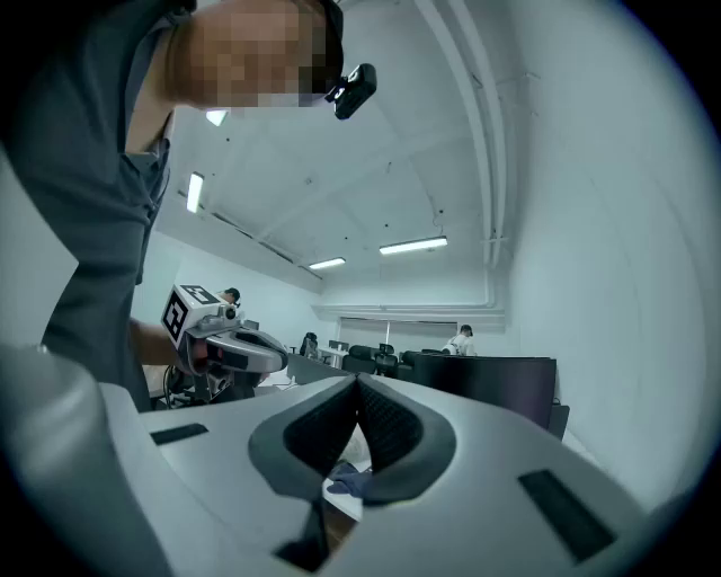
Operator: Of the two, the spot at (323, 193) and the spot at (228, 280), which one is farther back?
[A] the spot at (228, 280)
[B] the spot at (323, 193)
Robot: [A] the spot at (228, 280)
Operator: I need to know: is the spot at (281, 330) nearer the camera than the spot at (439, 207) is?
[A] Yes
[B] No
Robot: [B] No
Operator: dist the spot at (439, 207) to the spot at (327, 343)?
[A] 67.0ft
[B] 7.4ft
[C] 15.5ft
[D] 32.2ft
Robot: [C] 15.5ft
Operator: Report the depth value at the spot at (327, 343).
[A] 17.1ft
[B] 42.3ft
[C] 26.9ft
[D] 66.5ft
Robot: [A] 17.1ft
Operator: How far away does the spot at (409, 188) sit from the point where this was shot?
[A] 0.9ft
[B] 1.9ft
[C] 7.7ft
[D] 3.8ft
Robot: [C] 7.7ft
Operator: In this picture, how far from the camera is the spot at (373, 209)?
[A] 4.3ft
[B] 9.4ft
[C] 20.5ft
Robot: [B] 9.4ft
